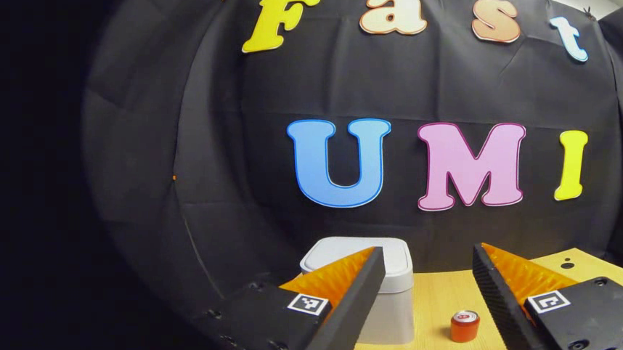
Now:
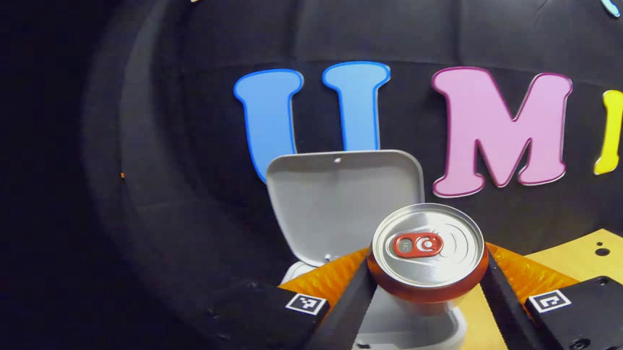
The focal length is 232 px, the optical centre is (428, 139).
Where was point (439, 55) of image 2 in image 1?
[424, 114]
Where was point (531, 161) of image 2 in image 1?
[491, 188]
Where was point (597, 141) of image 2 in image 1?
[555, 173]
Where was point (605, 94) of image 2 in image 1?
[563, 134]
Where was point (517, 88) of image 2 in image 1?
[478, 136]
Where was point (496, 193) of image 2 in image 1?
[465, 210]
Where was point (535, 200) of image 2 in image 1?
[500, 218]
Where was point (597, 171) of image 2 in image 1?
[557, 197]
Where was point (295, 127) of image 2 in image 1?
[329, 160]
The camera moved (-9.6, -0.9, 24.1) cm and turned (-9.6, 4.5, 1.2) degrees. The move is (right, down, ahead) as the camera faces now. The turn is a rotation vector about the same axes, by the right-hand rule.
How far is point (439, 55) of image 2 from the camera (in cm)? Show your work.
Same point in image 1: (424, 114)
Lens distortion: too large to triangulate
Estimated depth: about 45.5 cm
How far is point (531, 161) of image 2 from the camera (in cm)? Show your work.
Same point in image 1: (491, 188)
Lens distortion: too large to triangulate
Estimated depth: about 52.4 cm
